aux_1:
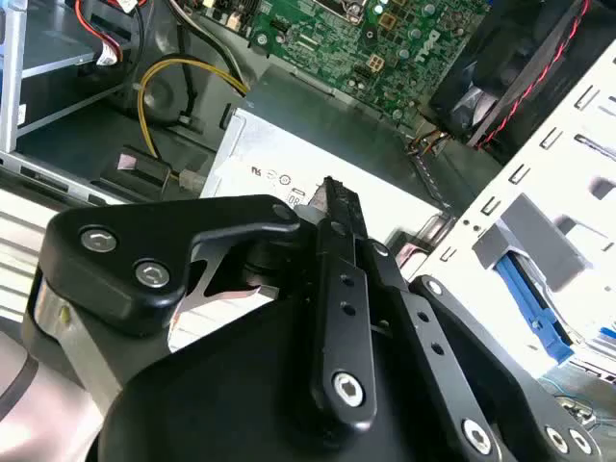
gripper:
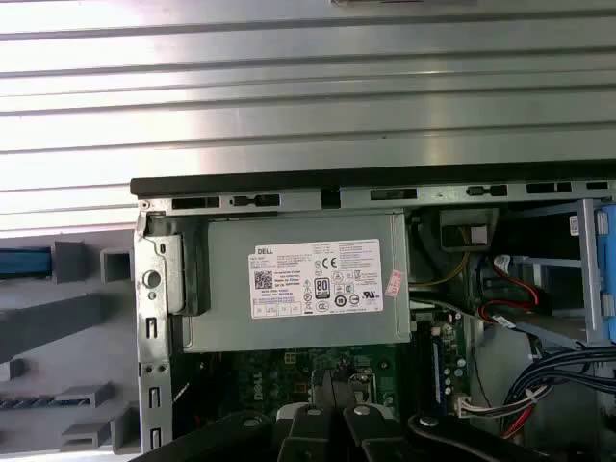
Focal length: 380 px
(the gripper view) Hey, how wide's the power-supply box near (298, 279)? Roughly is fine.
8 cm
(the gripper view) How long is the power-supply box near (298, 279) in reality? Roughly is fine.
11 cm
